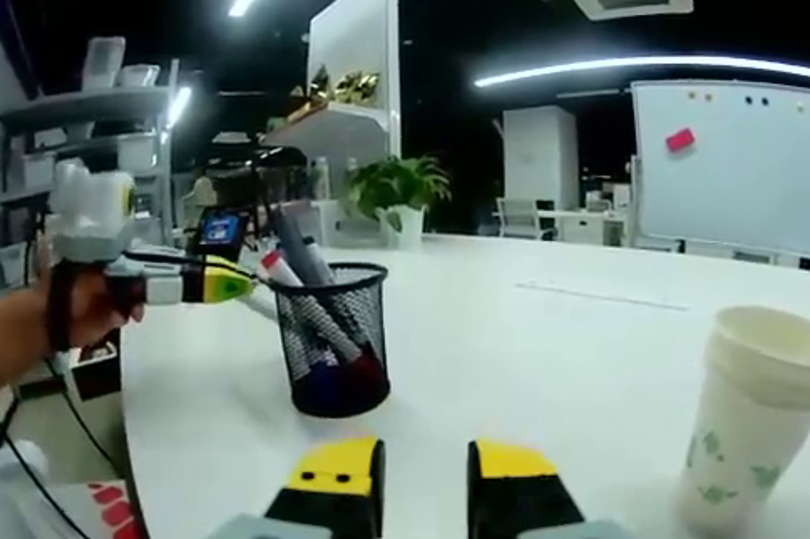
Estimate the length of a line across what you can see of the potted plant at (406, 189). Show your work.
Physical size ≈ 28.5 cm
Endpoints: (375, 218), (437, 162)
Size in pixels = √((437 − 375)² + (218 − 162)²) = 84 px
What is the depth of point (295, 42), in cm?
307.0
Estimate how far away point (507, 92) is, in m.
5.358
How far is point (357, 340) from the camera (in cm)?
23.2
